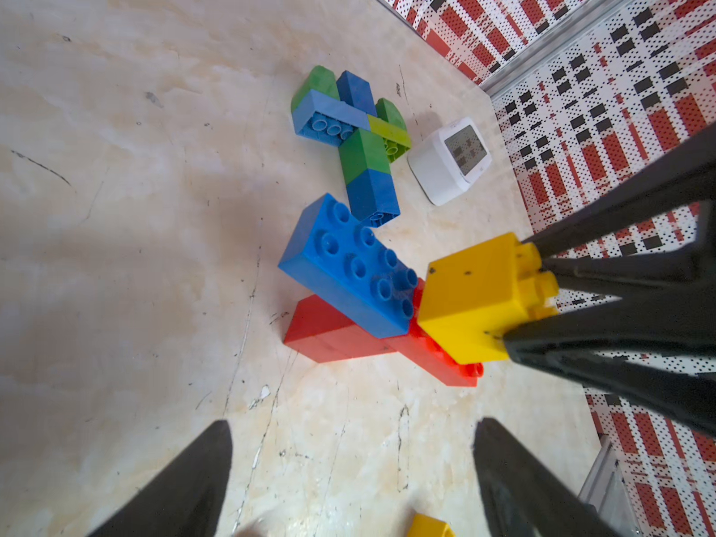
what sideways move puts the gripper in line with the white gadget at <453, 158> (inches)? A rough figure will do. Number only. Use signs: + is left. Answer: -5
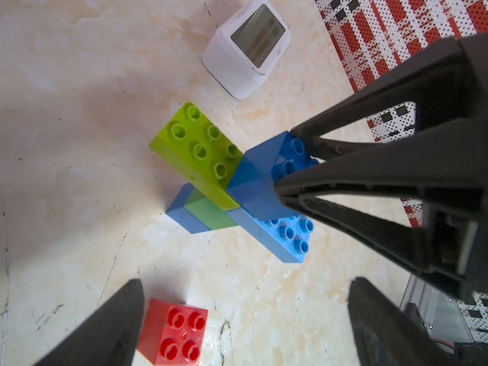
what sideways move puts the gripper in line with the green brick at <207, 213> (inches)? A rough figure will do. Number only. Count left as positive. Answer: 1
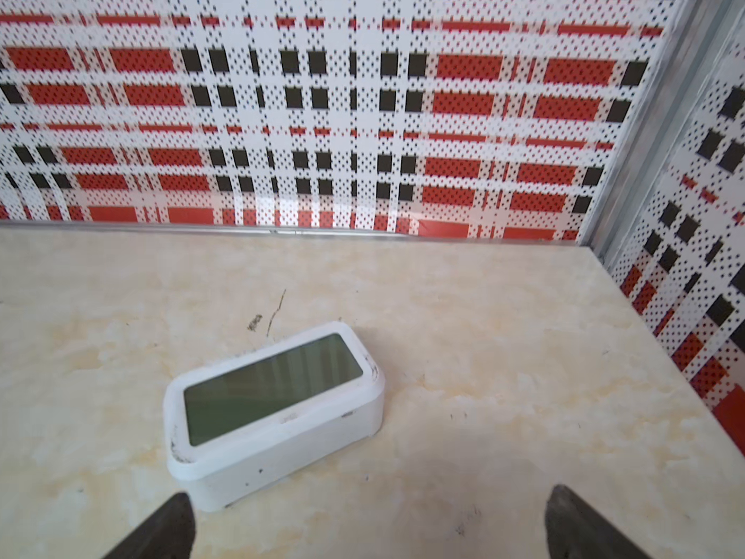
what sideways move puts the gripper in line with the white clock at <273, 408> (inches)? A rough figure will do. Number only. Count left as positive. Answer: 2
